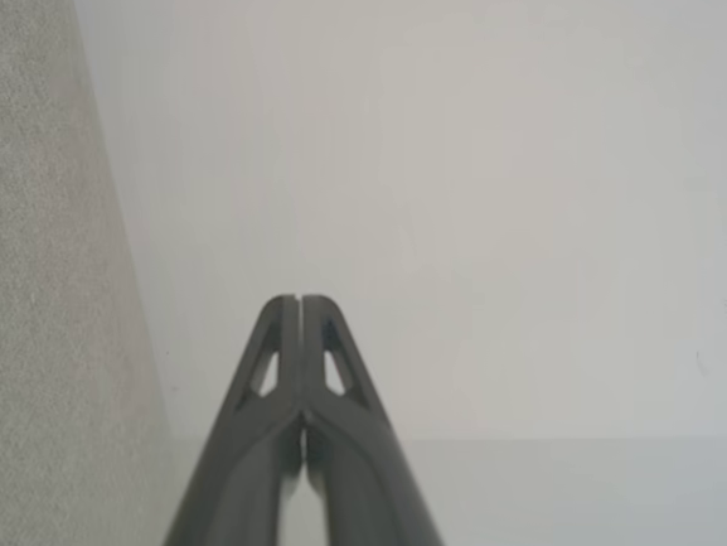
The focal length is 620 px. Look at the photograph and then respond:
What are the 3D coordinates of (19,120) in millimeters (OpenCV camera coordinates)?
(-151, -67, 254)

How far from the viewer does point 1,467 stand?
0.248m

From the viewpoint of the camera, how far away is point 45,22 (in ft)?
0.927

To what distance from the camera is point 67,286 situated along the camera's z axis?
308 millimetres

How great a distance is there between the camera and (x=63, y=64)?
0.305 meters

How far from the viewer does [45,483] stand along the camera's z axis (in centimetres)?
29.0

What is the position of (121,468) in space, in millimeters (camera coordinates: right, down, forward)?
(-156, 125, 400)

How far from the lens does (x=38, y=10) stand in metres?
0.277

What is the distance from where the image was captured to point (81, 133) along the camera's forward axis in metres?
0.328

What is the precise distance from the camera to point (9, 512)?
0.837ft

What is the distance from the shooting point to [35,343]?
27.2cm
